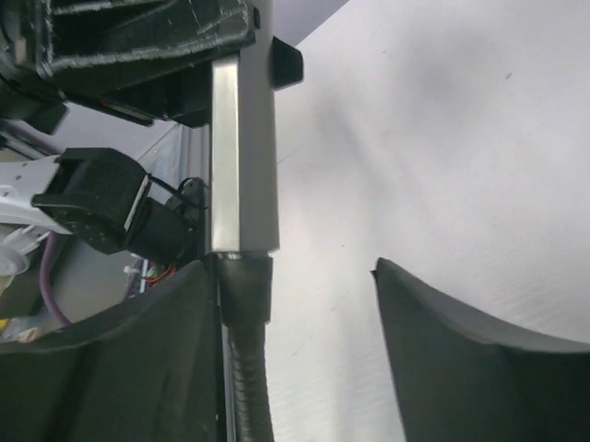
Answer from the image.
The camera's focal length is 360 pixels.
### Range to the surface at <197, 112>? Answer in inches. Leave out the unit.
7.2

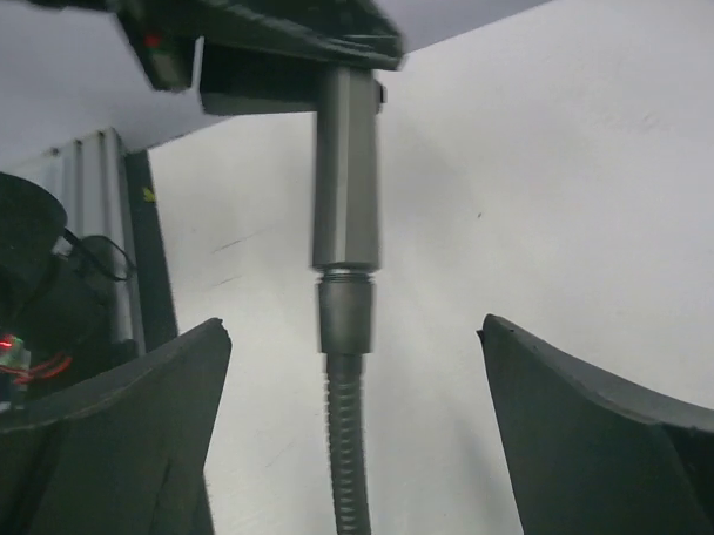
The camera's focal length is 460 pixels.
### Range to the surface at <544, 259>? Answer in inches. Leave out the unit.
13.8

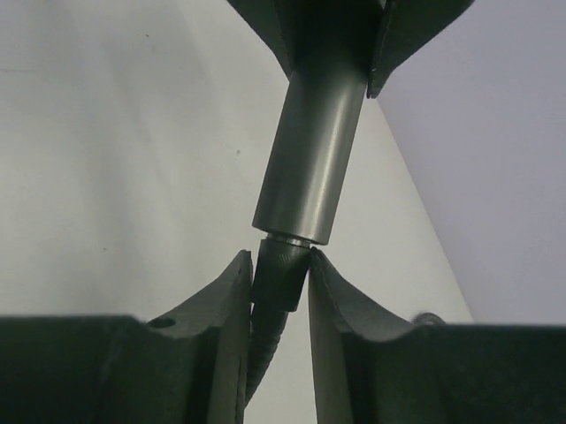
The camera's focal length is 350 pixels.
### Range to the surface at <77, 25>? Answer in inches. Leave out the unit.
11.1

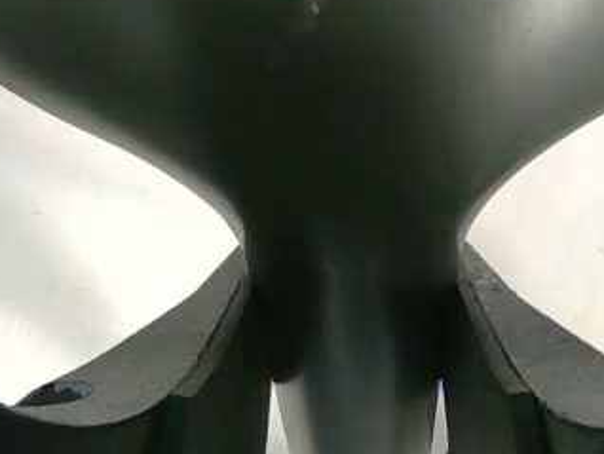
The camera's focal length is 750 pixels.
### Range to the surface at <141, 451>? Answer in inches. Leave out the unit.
2.5

